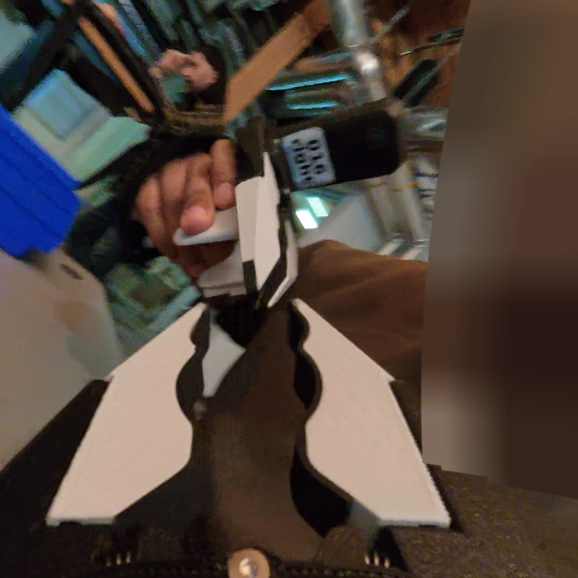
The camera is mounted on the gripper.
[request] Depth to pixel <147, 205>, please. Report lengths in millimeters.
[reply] roughly 253 millimeters
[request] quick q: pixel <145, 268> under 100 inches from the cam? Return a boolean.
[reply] false
